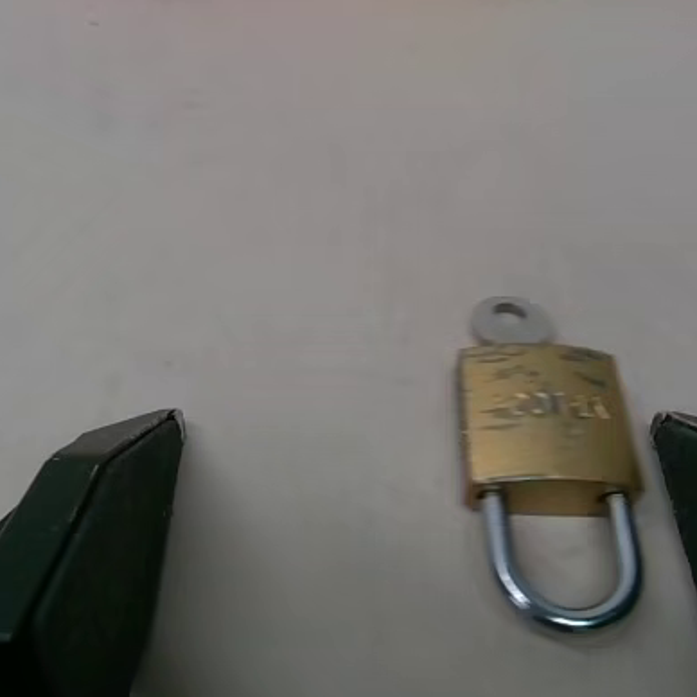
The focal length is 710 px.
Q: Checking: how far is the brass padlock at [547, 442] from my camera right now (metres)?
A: Approx. 0.10 m.
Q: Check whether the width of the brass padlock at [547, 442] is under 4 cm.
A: Yes.
